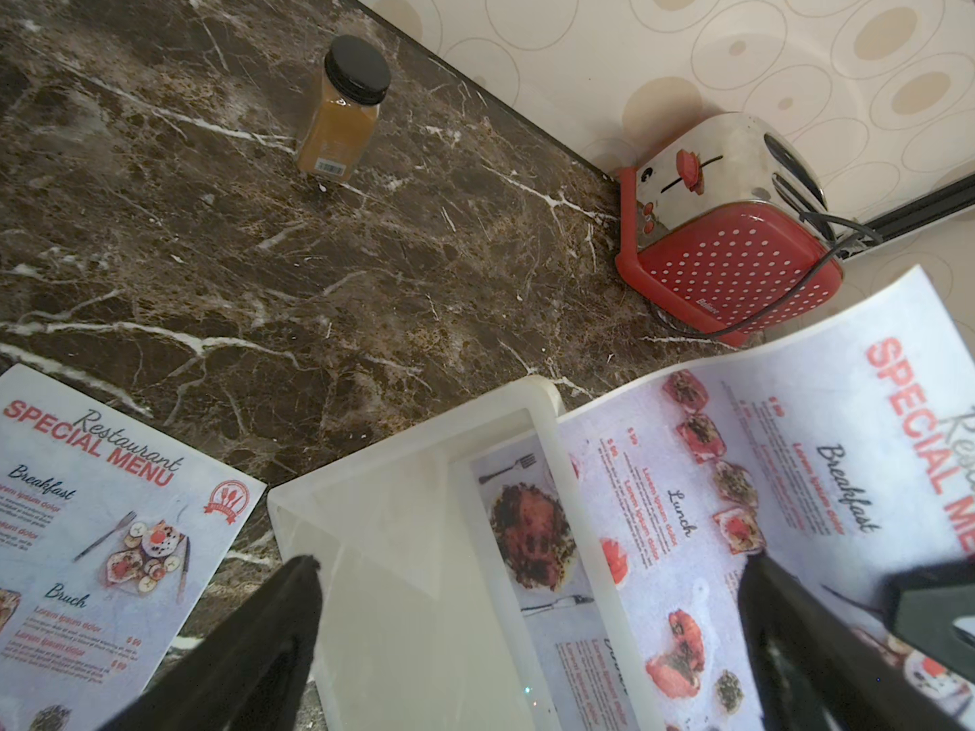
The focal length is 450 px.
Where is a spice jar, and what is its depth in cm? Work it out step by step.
Position in the image: (354, 76)
Opposite edges: (325, 175), (365, 41)
Size in the image = sqrt((365 - 325)^2 + (175 - 41)^2) = 140 px
Actual size ≈ 10.2 cm
Depth = focal length * actual size / size in the image = 450 * 10.2 / 140 = 32.8 cm
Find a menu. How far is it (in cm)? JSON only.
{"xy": [61, 523], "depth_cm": 23.1}
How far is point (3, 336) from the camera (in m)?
0.241
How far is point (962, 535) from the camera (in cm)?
13.1
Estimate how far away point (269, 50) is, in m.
0.394
